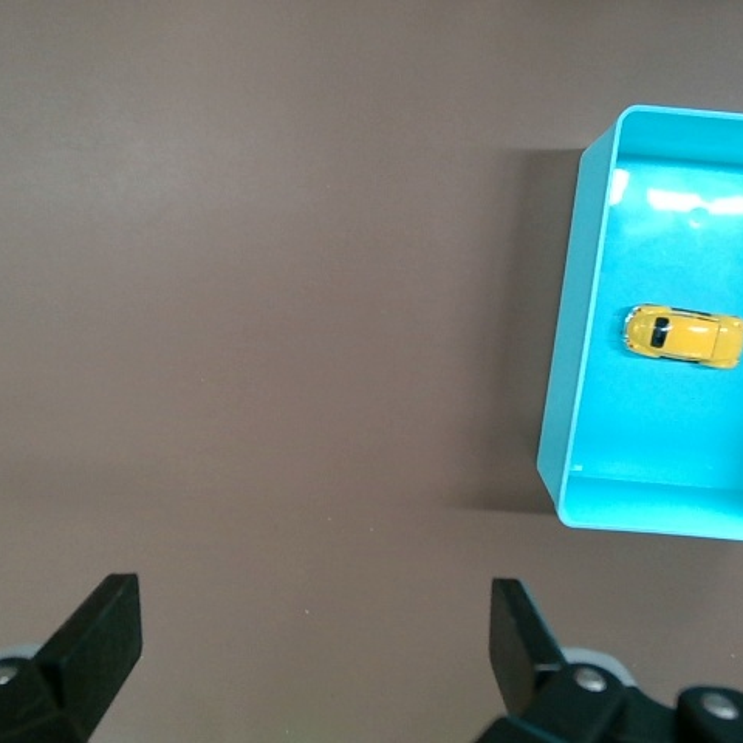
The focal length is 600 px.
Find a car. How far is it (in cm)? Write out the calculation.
Pixel: (660, 332)
Edges: (681, 359), (689, 310)
Size in pixels = sqrt((689 - 681)^2 + (359 - 310)^2) = 50 px
Physical size: about 4.4 cm
Distance = focal length * physical size / size in pixels = 600 * 4.4 / 50 = 52.8 cm
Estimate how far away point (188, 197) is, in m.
0.537
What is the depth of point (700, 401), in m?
0.558
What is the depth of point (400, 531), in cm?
58.7
